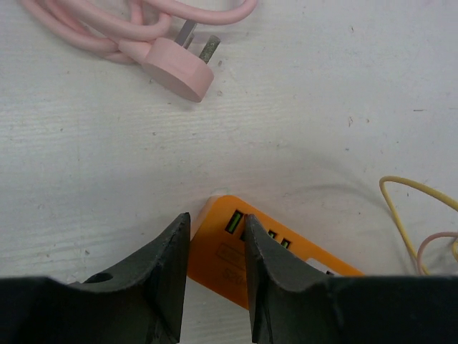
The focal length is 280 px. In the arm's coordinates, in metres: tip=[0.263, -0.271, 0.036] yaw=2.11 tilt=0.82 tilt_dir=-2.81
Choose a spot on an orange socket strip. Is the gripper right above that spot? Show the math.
Orange socket strip: pixel (217, 250)
Spot straight below the gripper: (218, 220)
Gap right in the image ≈ -0.001 m
Gap up in the image ≈ -0.015 m
Image right, in the arm's axes = (cos(yaw), sin(yaw)) = (cos(2.11), sin(2.11)) = (-0.513, 0.858)
Image up, in the arm's axes = (-sin(yaw), cos(yaw)) = (-0.858, -0.513)
Move = gap right × image right + gap up × image up = -0.001 × (-0.513, 0.858) + (-0.015) × (-0.858, -0.513) = (0.013, 0.007) m
New position = tip + move = (0.263, -0.271) + (0.013, 0.007) = (0.276, -0.264) m
Distance to move = √(0.013² + 0.007²) = 0.015 m
Lined up (within 0.02 m)? 0.015 < 0.02, so yes
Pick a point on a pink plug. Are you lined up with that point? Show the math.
Pink plug: pixel (183, 72)
Spot straight below the gripper: (218, 220)
Gap right in the image ≈ -0.018 m
Gap up in the image ≈ 0.075 m
Image right, in the arm's axes = (cos(yaw), sin(yaw)) = (cos(2.11), sin(2.11)) = (-0.513, 0.858)
Image up, in the arm's axes = (-sin(yaw), cos(yaw)) = (-0.858, -0.513)
Move = gap right × image right + gap up × image up = -0.018 × (-0.513, 0.858) + 0.075 × (-0.858, -0.513) = (-0.055, -0.054) m
New position = tip + move = (0.263, -0.271) + (-0.055, -0.054) = (0.208, -0.325) m
Distance to move = √((-0.055)² + (-0.054)²) = 0.077 m
Lined up (within 0.02 m)? 0.077 ≥ 0.02, so no
